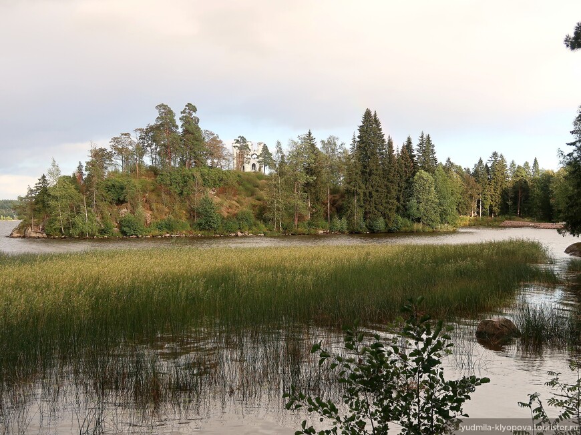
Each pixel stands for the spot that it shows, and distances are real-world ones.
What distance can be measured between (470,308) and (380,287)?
3.00 m

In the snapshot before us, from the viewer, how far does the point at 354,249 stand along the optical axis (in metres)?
28.4

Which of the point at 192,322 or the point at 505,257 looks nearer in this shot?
the point at 192,322

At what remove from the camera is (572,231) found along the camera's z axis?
2702 centimetres

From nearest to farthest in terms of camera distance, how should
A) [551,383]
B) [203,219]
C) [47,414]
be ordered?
1. [551,383]
2. [47,414]
3. [203,219]

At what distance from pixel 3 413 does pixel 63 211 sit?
6818cm

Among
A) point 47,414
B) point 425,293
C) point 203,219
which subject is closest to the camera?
point 47,414

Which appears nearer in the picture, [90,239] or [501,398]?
[501,398]

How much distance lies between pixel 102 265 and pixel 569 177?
30.8m

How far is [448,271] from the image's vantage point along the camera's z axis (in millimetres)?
18141

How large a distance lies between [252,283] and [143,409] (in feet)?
28.9

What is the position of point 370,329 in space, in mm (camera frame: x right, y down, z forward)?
(2034, 2869, 10711)

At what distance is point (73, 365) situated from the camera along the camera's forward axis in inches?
310

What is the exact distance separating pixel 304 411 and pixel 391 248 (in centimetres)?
2382

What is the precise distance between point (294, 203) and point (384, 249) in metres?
47.0

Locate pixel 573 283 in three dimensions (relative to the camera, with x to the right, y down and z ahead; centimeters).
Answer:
(1215, 282, 1800)

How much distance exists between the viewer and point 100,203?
6712 centimetres

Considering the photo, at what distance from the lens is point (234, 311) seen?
1178 centimetres

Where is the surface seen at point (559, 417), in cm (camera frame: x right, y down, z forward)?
(270, 201, 421)

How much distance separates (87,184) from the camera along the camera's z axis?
2699 inches

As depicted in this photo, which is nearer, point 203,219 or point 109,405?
point 109,405

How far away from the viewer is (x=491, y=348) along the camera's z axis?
30.3ft

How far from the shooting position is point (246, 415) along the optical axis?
6.17 metres
